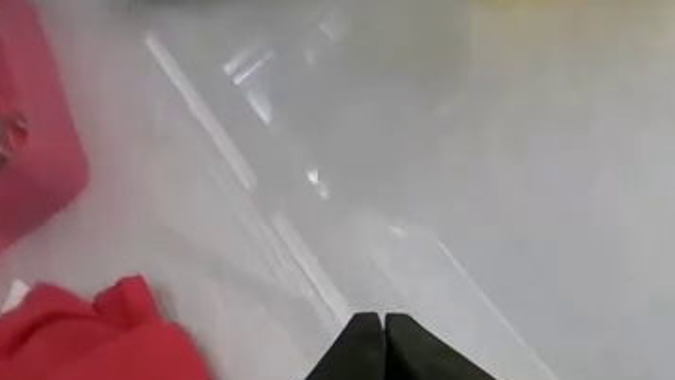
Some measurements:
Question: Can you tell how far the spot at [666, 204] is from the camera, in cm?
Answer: 31.1 centimetres or so.

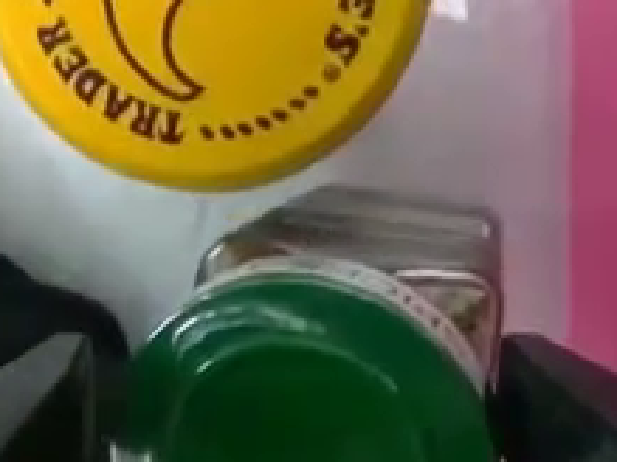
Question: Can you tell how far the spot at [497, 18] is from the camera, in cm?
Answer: 21.6 centimetres or so.

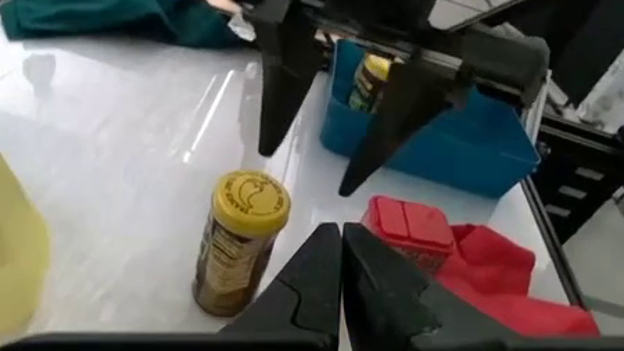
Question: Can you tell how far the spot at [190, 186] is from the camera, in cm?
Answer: 43.3 centimetres or so.

